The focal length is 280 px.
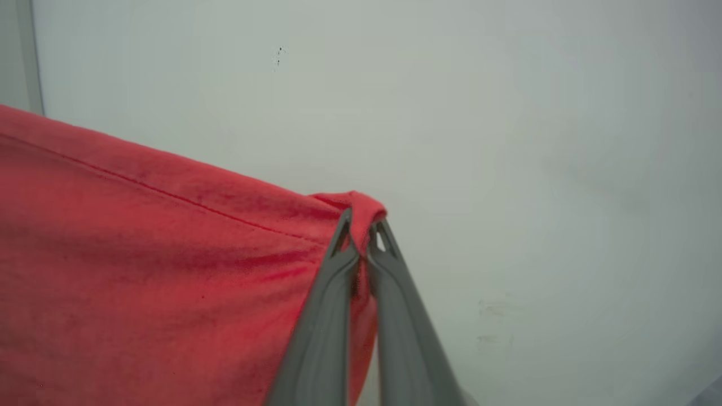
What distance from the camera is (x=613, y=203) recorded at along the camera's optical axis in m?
0.536

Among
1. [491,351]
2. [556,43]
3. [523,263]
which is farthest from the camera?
[491,351]

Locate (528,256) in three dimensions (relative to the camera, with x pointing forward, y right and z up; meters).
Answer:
(0.598, 0.368, -0.123)

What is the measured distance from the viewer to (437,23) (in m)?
0.484

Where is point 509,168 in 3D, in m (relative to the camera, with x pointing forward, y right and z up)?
(0.553, 0.299, 0.063)

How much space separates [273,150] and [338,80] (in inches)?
7.22

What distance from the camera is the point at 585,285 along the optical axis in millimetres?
591

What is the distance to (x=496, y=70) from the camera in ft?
1.590

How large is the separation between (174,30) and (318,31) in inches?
11.53

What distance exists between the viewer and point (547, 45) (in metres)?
0.467

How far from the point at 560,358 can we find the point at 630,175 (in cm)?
45.7

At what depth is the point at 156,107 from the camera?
0.555m

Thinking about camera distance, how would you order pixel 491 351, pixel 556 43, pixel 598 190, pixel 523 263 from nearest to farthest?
pixel 556 43, pixel 598 190, pixel 523 263, pixel 491 351

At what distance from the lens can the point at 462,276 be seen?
2.108 ft

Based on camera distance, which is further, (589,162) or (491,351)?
(491,351)

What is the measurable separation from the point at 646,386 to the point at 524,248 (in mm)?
494

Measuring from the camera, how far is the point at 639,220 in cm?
53.0

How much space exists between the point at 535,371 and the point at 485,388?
0.136 metres

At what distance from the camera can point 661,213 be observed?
50.4 cm

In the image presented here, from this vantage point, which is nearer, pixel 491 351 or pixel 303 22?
pixel 303 22

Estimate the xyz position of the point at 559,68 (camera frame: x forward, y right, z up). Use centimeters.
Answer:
(47.1, 34.8, 23.0)

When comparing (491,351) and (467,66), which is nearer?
(467,66)

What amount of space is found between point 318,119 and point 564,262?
598 millimetres
